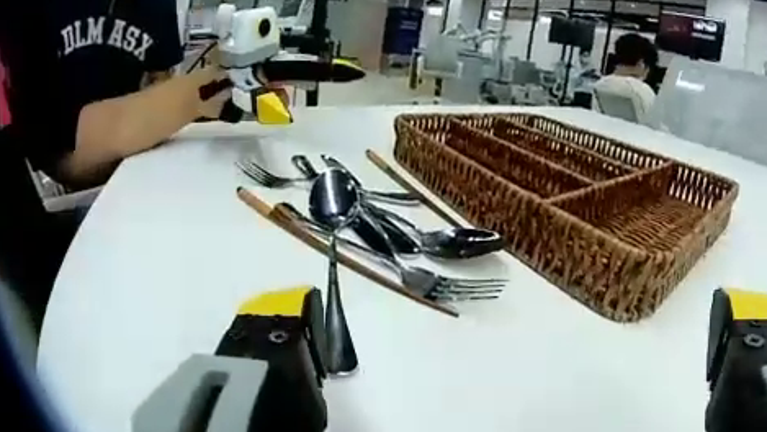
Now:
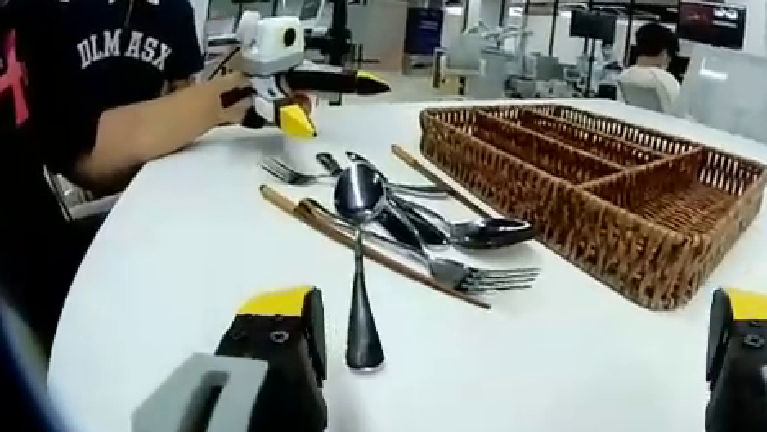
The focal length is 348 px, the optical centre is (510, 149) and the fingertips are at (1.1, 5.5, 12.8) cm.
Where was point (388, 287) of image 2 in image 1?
[361, 293]
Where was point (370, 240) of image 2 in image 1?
[344, 246]
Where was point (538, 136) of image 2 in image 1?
[510, 147]
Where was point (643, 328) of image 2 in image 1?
[610, 339]
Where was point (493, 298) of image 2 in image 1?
[461, 307]
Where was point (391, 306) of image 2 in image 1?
[364, 313]
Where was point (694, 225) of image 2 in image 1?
[660, 239]
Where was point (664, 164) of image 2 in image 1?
[634, 178]
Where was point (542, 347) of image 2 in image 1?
[510, 355]
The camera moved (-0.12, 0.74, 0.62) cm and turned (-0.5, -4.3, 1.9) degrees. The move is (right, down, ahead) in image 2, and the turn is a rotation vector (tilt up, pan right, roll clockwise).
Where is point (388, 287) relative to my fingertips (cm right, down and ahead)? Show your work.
Same point in image 1: (361, 293)
Lens distortion: too large to triangulate
Depth ~ 19.0 cm
Right of the camera ~ -7.4 cm
Down from the camera ~ 8.3 cm
From the fingertips = (right, down, depth) - fingertips = (-7.4, 8.3, 19.0) - (1.1, 5.5, 12.8) = (-8.5, 2.8, 6.2) cm
Between the fingers? no
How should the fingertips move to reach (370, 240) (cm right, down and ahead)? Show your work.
Same point in image 1: (344, 246)
Lens distortion: too large to triangulate
Depth ~ 22.9 cm
Right of the camera ~ -10.0 cm
Down from the camera ~ 6.5 cm
From the fingertips = (right, down, depth) - fingertips = (-10.0, 6.5, 22.9) - (1.1, 5.5, 12.8) = (-11.1, 1.0, 10.1) cm
Between the fingers? no
